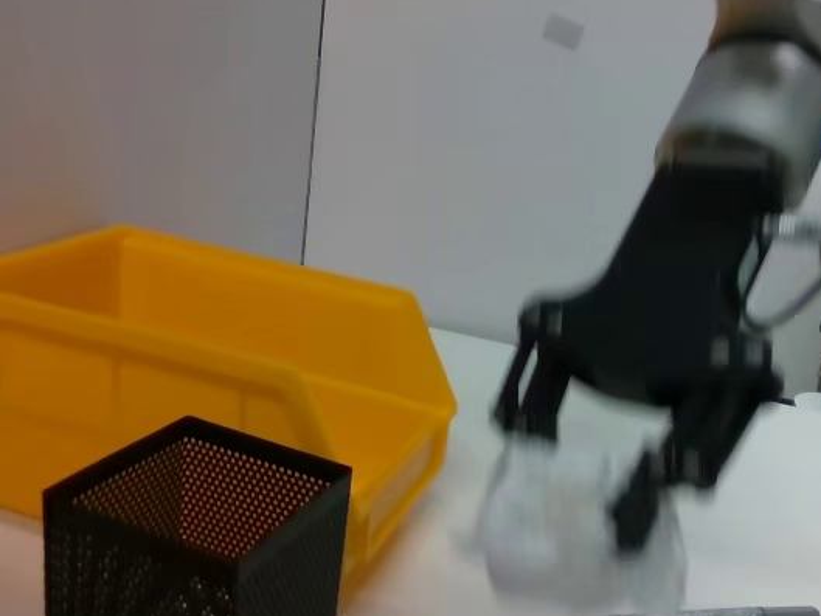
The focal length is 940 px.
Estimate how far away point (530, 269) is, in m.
0.814
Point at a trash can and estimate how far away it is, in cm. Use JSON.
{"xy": [185, 357], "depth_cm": 40.3}
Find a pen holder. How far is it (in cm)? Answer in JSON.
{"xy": [194, 588], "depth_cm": 28.1}
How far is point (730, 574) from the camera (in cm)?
51.5
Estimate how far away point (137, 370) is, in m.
0.414
